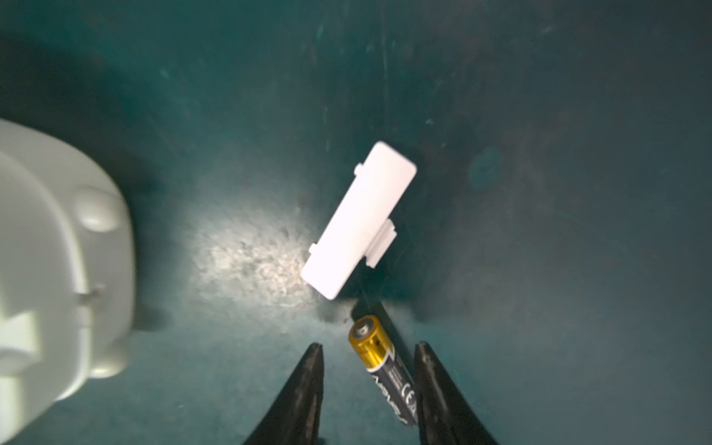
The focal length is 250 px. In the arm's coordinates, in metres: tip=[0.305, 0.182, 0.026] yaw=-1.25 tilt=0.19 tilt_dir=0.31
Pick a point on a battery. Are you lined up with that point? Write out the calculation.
Battery: at (369, 340)
Where the gripper would land: (361, 353)
Error right in the image ≈ 0.003 m
Error up in the image ≈ 0.005 m
Image right, in the arm's axes = (cos(yaw), sin(yaw)) = (cos(-1.25), sin(-1.25)) = (0.315, -0.949)
Image up, in the arm's axes = (-sin(yaw), cos(yaw)) = (0.949, 0.315)
Move = error right * image right + error up * image up = 0.003 * (0.315, -0.949) + 0.005 * (0.949, 0.315) = (0.006, -0.001) m
New position = tip + move = (0.305, 0.182) + (0.006, -0.001) = (0.311, 0.181) m
Distance to move = sqrt(0.006^2 + (-0.001)^2) = 0.006 m
Lined up (within 0.02 m)? 0.006 < 0.02, so yes
